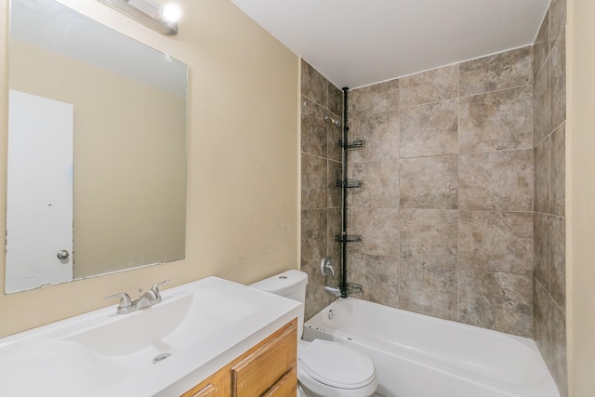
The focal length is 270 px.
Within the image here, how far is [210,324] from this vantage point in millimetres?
1018

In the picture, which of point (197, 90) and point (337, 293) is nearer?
point (197, 90)

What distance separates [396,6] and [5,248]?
6.41 ft

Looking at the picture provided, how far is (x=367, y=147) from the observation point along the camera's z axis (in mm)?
2467

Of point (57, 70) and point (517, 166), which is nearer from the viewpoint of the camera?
point (57, 70)

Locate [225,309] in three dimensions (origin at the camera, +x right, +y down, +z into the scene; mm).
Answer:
(-279, 429, 1040)

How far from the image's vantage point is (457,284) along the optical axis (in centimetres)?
209

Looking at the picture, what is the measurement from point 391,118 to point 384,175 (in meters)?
0.50

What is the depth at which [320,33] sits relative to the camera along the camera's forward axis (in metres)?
1.72

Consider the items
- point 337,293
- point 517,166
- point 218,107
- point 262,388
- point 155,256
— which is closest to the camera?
point 262,388

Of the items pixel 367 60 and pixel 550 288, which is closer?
pixel 550 288

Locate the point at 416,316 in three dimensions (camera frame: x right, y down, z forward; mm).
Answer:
(980, 969, 2203)

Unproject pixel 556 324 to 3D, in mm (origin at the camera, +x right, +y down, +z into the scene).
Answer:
(1313, 637, 1361)

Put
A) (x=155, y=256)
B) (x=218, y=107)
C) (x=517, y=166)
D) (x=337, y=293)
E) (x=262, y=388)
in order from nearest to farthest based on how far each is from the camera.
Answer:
1. (x=262, y=388)
2. (x=155, y=256)
3. (x=218, y=107)
4. (x=517, y=166)
5. (x=337, y=293)

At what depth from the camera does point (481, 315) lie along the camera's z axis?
2006mm

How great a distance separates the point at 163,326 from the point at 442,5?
2.05 m

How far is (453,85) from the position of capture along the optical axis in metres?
2.11

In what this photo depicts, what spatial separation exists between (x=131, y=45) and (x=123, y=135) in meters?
0.36

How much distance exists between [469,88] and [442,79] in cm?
22

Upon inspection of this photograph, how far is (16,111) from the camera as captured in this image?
803 mm

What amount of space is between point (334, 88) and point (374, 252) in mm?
1529

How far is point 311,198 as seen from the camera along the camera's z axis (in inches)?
82.3

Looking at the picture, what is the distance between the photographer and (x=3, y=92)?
78 centimetres
